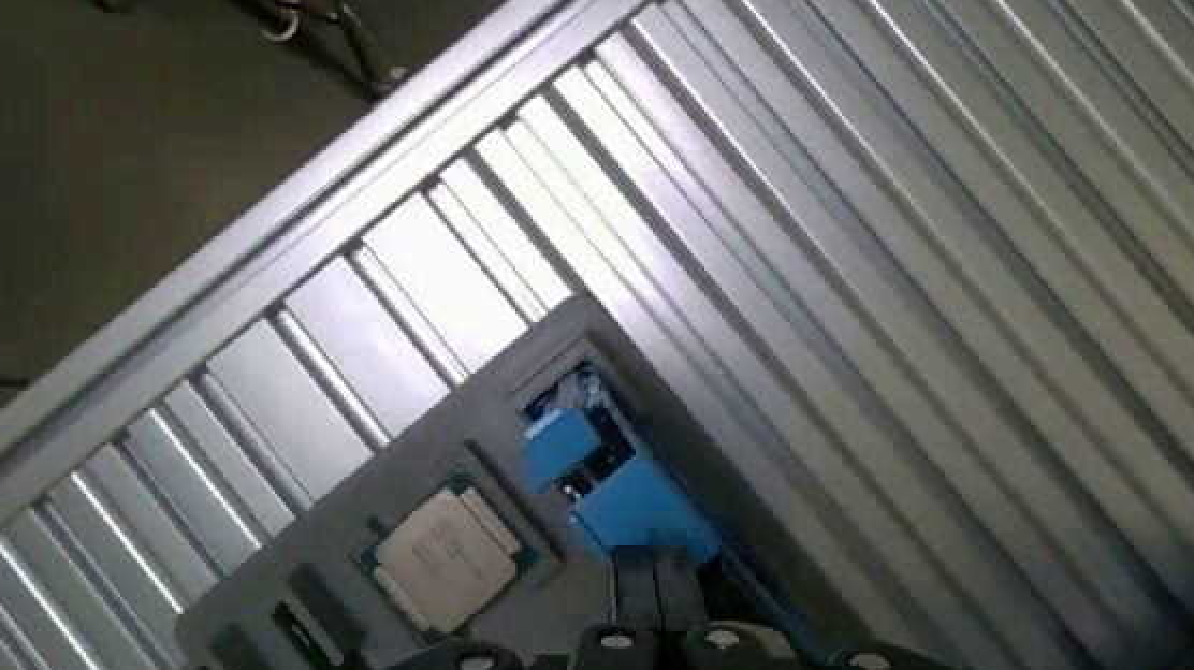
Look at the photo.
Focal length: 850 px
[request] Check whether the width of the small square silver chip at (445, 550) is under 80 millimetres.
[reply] yes
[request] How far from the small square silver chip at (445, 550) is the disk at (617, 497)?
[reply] I'd say 15.8 centimetres.
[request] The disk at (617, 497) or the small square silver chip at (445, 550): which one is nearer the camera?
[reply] The disk, it seems.
